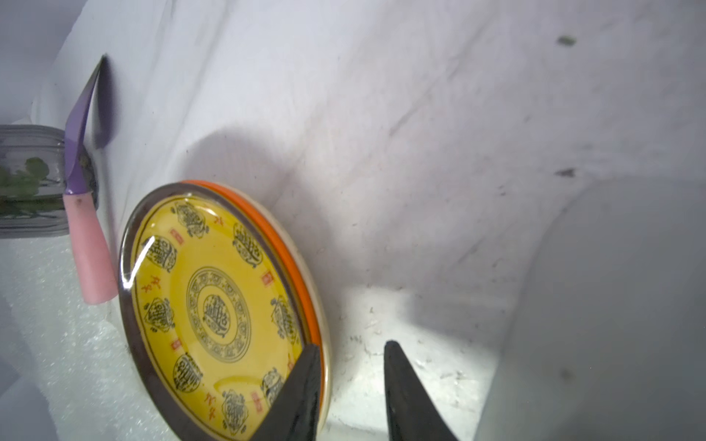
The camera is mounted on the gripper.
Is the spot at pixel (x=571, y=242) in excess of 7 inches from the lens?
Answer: no
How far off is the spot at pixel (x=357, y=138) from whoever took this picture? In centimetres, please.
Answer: 10.8 centimetres
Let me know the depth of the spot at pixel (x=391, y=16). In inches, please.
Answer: 3.8 inches
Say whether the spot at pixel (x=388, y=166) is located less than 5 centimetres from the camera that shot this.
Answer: no
